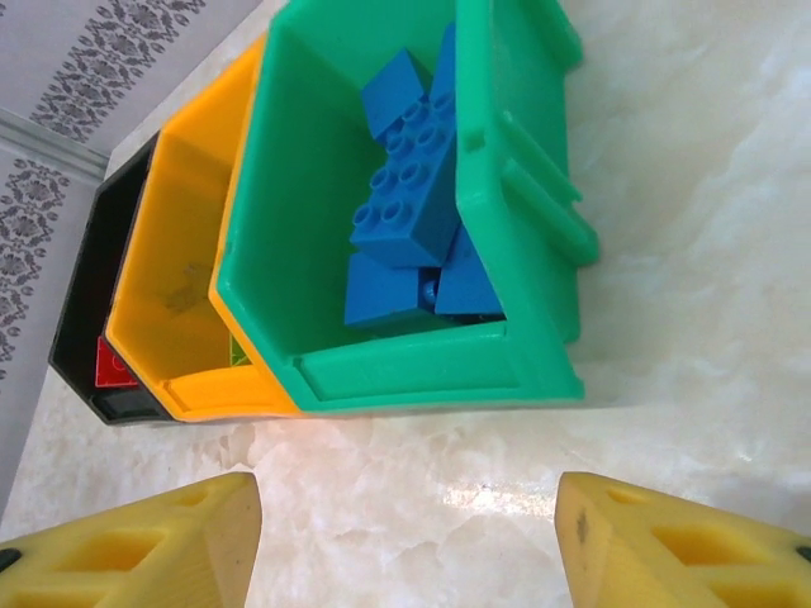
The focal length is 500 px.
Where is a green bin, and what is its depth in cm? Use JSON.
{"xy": [311, 161], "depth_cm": 22.5}
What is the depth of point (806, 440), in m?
0.12
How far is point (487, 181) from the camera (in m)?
0.12
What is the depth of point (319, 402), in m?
0.20
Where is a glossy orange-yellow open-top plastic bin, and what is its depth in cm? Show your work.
Position in the image: (167, 329)
Edge pixels: (177, 113), (207, 418)
Span in the image = √((207 - 177)² + (418 - 113)²) = 306 px
Real span ≈ 18.1 cm
Depth = focal length × real span / span in the image = 500 × 18.1 / 306 = 29.6 cm
